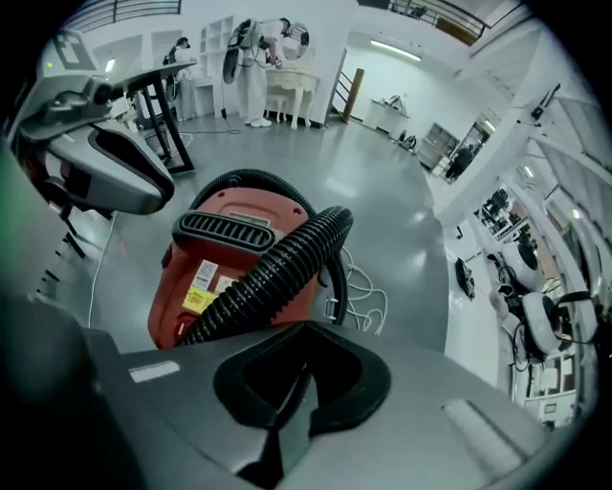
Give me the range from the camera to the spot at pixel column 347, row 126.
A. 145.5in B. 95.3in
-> B. 95.3in
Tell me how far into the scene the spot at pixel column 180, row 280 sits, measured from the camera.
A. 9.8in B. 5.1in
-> B. 5.1in
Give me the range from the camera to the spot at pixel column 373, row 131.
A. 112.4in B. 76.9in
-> A. 112.4in
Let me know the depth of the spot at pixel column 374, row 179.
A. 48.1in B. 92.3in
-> A. 48.1in
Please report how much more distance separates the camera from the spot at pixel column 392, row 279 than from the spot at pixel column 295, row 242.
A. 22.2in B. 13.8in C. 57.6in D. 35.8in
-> A. 22.2in
